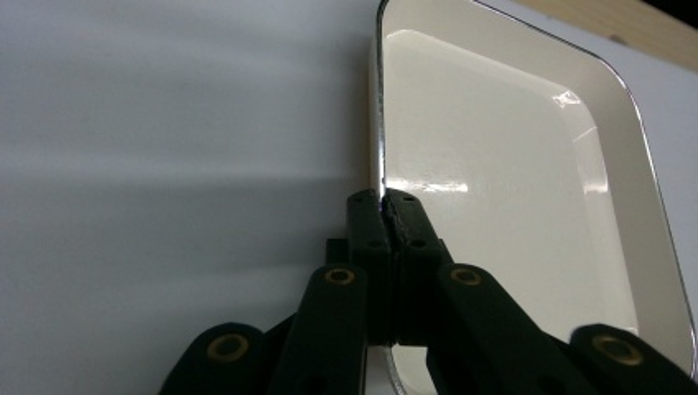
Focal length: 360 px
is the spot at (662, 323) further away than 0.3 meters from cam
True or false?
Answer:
false
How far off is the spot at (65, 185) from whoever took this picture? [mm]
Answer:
roughly 96 millimeters
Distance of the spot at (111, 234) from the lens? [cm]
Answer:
roughly 9.8 centimeters
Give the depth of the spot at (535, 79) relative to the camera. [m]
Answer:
roughly 0.208 meters
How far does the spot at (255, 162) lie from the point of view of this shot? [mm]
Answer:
roughly 122 millimeters
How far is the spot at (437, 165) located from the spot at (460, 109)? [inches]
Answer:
roughly 1.4 inches
